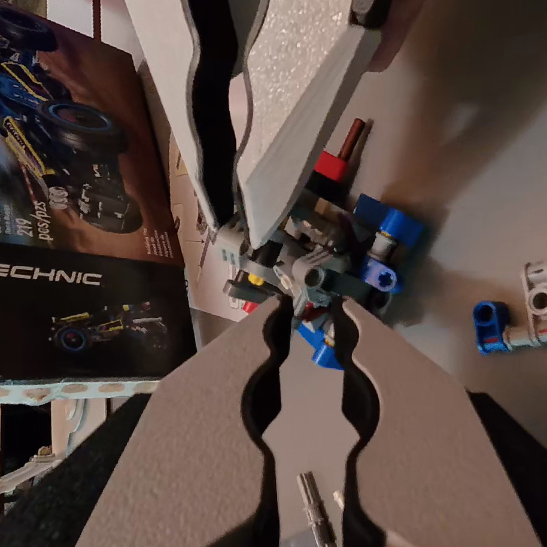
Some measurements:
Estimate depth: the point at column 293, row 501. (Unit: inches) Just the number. 8.0
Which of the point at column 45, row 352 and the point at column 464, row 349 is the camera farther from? point at column 45, row 352
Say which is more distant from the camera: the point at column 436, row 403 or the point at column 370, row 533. point at column 436, row 403
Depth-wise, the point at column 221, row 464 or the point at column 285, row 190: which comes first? point at column 221, row 464
